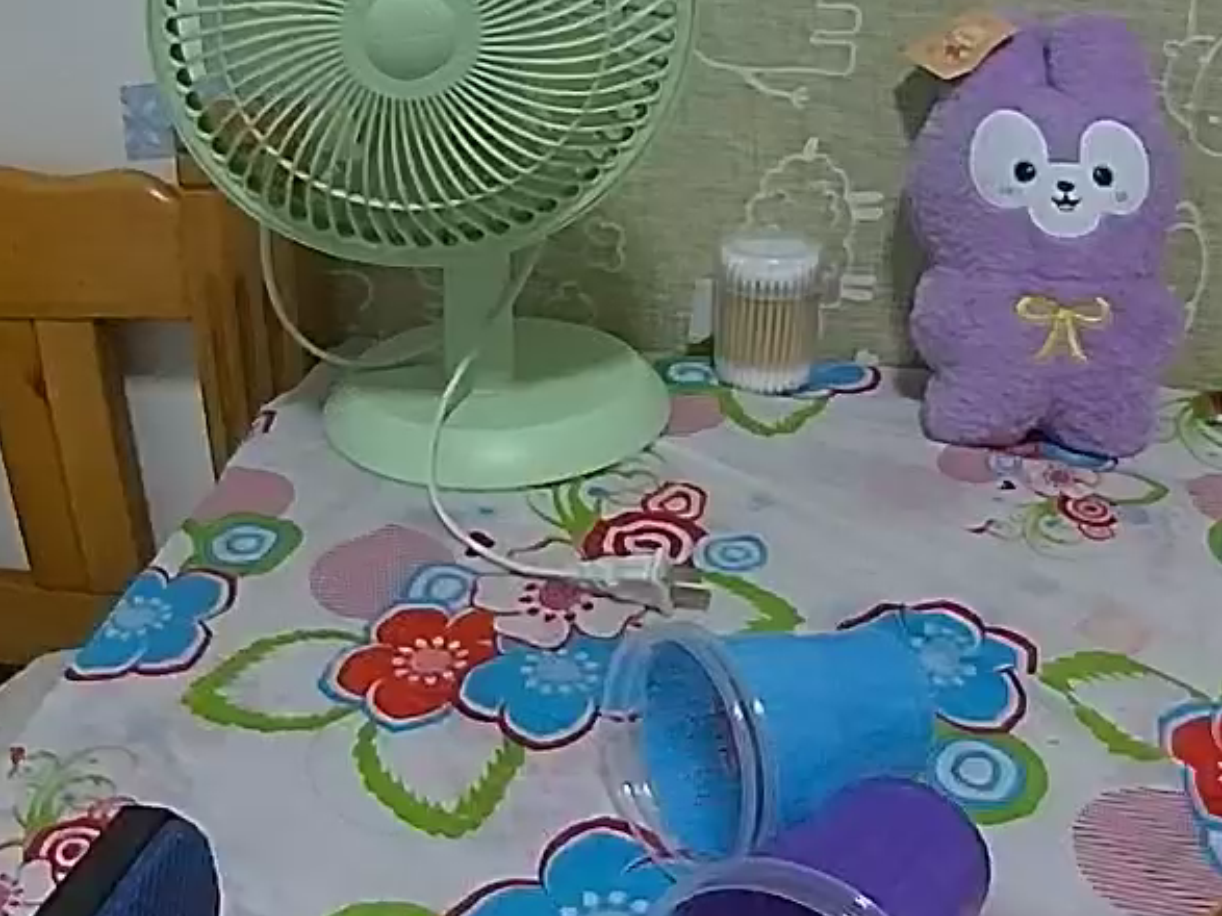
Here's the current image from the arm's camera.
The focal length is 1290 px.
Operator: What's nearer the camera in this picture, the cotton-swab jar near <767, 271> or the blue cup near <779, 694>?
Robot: the blue cup
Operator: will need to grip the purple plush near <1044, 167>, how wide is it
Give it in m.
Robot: about 0.125 metres
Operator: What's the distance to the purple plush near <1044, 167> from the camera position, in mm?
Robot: about 607 millimetres
